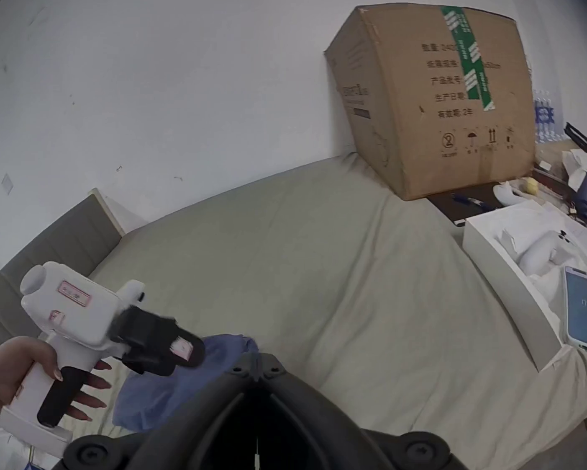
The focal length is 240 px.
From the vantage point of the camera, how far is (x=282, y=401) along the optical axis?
2.60 inches

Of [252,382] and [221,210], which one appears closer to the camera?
[252,382]

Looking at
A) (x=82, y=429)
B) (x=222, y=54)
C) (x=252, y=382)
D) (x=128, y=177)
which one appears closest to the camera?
(x=252, y=382)

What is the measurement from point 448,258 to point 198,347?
43.1cm

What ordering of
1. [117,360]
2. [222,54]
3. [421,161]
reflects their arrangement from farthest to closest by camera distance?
[222,54] → [421,161] → [117,360]

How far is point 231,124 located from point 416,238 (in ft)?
3.182

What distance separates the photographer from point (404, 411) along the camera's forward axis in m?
0.210

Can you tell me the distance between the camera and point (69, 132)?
37.32 inches

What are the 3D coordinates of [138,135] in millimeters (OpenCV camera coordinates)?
(-812, -565, 1034)

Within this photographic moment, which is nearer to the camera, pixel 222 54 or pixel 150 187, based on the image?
pixel 222 54

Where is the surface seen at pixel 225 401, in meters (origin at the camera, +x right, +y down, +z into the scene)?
(-0.021, 0.055, 0.063)

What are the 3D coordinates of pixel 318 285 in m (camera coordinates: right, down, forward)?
(0.047, 0.093, 0.432)

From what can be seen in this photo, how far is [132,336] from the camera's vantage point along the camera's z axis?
168 millimetres

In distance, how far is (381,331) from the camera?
314 mm

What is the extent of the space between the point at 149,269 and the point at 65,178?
125.0 centimetres

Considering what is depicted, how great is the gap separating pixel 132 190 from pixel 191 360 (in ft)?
4.548

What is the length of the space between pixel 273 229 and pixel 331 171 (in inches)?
16.96

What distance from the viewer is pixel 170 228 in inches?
40.29

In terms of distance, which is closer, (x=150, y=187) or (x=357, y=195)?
(x=357, y=195)

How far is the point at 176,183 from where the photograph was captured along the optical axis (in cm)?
119.5

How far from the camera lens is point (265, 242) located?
0.618m

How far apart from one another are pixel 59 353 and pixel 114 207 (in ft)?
4.835

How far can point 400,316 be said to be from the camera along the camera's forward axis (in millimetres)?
325
